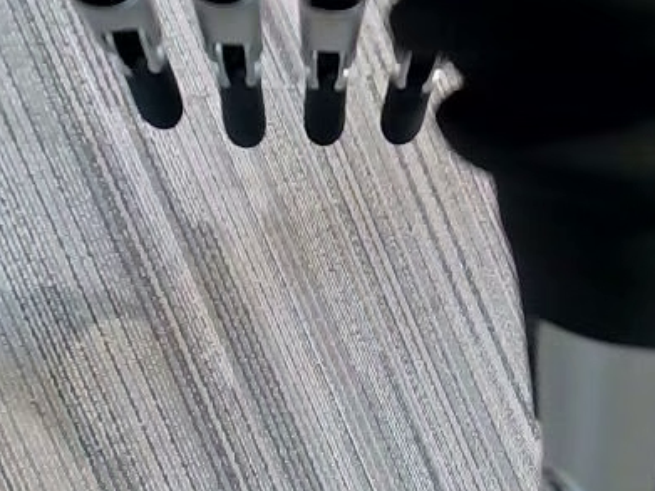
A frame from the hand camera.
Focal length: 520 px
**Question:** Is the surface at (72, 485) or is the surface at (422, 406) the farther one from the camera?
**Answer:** The surface at (422, 406).

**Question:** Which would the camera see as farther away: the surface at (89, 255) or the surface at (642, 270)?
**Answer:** The surface at (89, 255).

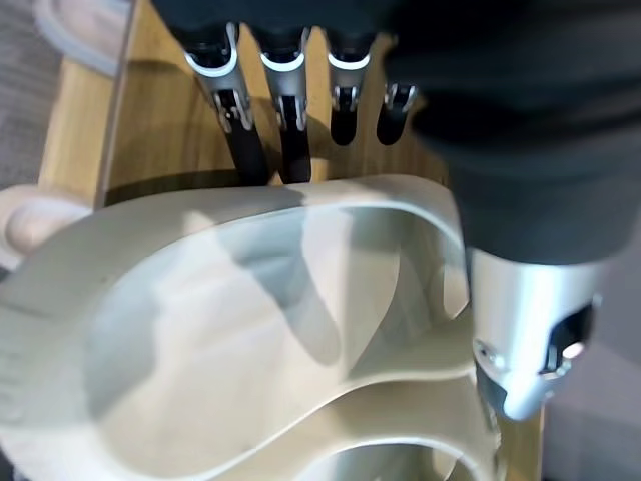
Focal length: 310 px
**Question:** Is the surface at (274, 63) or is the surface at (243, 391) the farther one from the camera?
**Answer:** The surface at (243, 391).

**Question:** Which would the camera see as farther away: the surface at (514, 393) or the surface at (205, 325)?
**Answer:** The surface at (205, 325).

